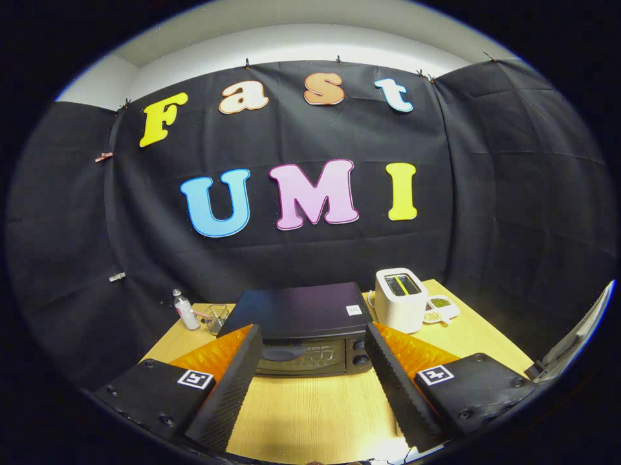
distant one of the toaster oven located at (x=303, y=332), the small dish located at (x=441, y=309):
The small dish
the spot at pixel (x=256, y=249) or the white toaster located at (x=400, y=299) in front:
The white toaster located at (x=400, y=299)
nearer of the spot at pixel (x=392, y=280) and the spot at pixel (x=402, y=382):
The spot at pixel (x=402, y=382)
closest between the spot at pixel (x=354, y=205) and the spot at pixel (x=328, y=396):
The spot at pixel (x=328, y=396)
